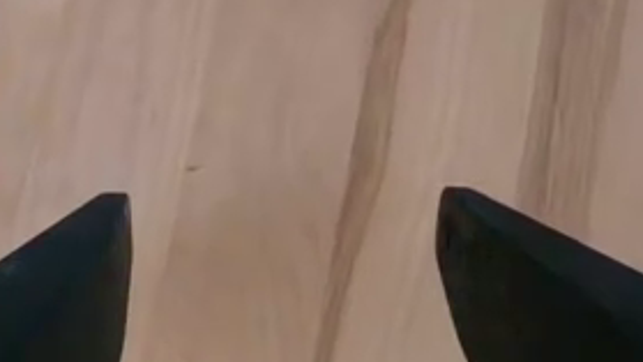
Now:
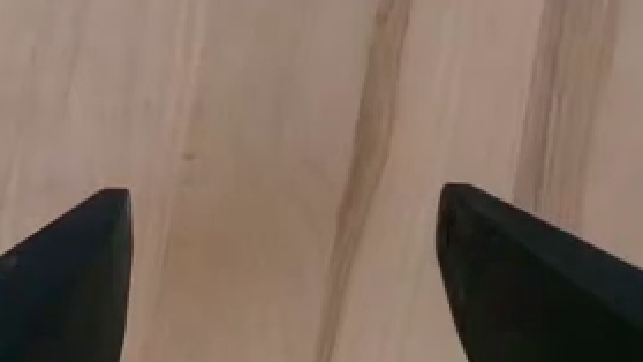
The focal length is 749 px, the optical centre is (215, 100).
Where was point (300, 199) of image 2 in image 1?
[300, 208]
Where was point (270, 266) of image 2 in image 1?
[270, 274]
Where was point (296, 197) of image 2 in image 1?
[296, 206]
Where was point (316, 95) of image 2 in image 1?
[316, 108]
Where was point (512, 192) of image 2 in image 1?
[515, 205]
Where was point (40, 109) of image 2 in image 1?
[55, 120]
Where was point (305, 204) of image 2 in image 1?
[305, 213]
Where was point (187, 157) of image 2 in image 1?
[191, 167]
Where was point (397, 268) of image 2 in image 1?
[397, 279]
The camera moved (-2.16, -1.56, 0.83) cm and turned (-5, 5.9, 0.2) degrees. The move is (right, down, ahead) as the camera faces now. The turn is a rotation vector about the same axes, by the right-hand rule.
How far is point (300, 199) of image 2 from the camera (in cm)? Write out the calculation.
Same point in image 1: (300, 208)
Lens distortion: small
With the camera's turn undone = (300, 208) rotated by (5, -5.9, -0.2) degrees = (222, 141)
Shift in x = 222 - 300 = -78 px
Pixels from centre = 222 - 215 = 7 px
Depth = (focal length * move right - pixels from centre * move ahead) / shift = (749 * (-2.16) - 7 * 0.83) / (-78) = (-1617.84 - 5.81) / (-78) = -1623.65 / (-78) = 20.8 cm
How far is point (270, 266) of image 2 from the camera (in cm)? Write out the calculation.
Same point in image 1: (270, 274)
Lens distortion: small
With the camera's turn undone = (270, 274) rotated by (5, -5.9, -0.2) degrees = (193, 206)
Shift in x = 193 - 270 = -77 px
Pixels from centre = 193 - 215 = -22 px
Depth = (focal length * move right - pixels from centre * move ahead) / shift = (749 * (-2.16) - (-22) * 0.83) / (-77) = (-1617.84 - (-18.26)) / (-77) = -1599.58 / (-77) = 20.8 cm
